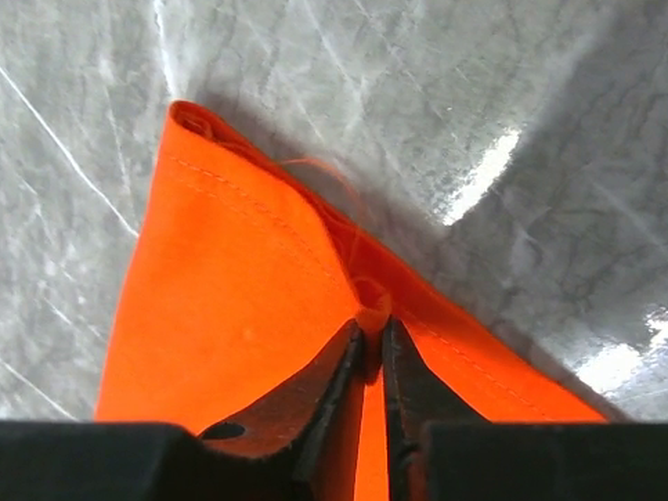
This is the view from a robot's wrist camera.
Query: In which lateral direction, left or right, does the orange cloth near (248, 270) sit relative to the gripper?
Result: Left
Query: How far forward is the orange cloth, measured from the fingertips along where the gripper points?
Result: About 28 mm
